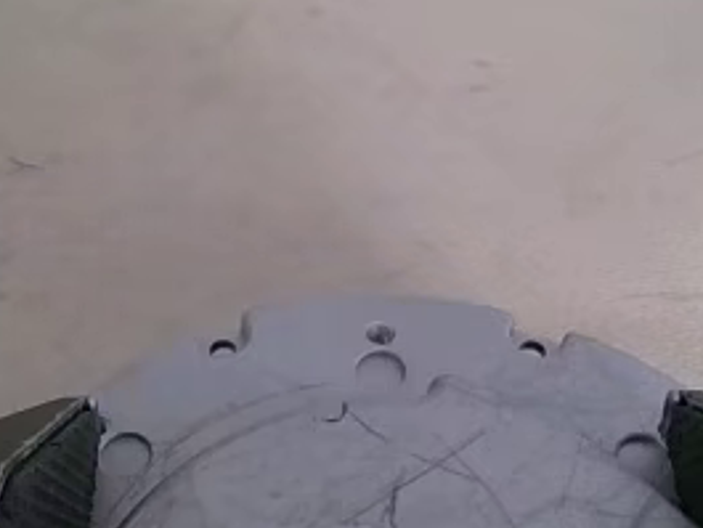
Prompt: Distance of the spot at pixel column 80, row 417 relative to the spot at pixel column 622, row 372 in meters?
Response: 0.053

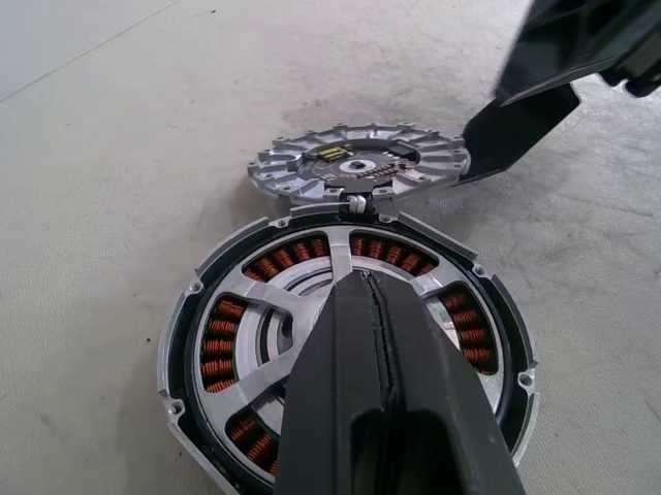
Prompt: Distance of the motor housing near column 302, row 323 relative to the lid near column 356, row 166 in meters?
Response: 0.086

